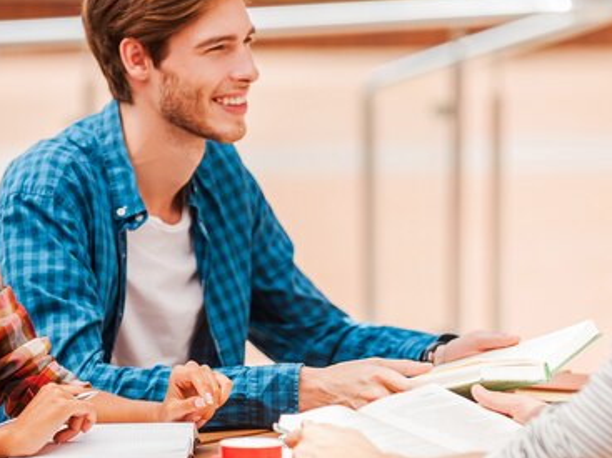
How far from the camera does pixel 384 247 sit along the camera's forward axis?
1453cm

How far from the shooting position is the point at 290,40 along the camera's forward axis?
27.6 m

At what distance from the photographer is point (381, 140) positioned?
20.7 m

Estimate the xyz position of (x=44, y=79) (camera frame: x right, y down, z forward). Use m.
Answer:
(-2.30, -1.32, 26.45)

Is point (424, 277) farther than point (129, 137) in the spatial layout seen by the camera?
Yes

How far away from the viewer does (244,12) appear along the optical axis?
5.62m

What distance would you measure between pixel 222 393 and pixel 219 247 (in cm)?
115

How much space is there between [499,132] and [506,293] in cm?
330

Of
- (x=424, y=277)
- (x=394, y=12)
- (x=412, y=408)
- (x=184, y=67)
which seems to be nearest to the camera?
(x=412, y=408)

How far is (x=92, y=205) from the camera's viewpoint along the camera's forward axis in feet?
17.7

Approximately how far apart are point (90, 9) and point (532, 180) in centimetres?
1316

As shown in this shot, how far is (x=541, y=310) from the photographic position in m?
12.6

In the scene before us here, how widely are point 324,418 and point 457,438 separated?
0.33m

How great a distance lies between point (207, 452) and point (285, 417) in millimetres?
184

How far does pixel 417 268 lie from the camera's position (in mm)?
13799

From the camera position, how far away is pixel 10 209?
17.2ft

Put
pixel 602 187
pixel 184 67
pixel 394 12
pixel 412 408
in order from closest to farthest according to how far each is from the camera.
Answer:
pixel 412 408 → pixel 184 67 → pixel 394 12 → pixel 602 187

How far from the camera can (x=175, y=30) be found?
5.55m

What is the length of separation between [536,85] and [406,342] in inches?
834

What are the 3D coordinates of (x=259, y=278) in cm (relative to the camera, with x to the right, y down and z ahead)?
(-9, 10, 593)

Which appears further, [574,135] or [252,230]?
[574,135]

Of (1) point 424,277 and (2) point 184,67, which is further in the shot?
(1) point 424,277

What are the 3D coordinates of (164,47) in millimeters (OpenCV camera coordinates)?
(-262, -337, 5571)
